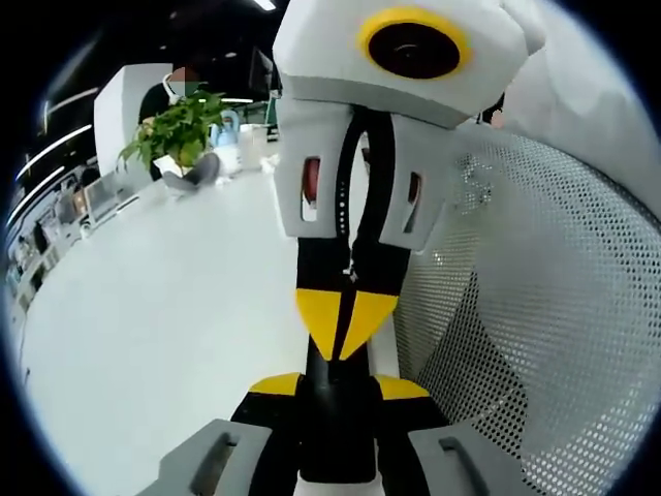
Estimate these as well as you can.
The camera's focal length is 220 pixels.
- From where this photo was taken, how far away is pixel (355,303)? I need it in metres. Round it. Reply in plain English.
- The z-distance from the camera to pixel (355,303) is 0.09 metres.
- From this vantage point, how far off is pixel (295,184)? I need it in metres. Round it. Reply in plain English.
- Seen from the camera, pixel (295,184) lies at a depth of 0.08 metres.
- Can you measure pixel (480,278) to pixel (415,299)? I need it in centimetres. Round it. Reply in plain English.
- The distance of pixel (480,278) from pixel (415,299) is about 7 centimetres.
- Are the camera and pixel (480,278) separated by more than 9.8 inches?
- No
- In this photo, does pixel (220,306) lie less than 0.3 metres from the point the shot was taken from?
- Yes
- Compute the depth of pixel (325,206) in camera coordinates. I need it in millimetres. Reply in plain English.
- The depth of pixel (325,206) is 80 millimetres.
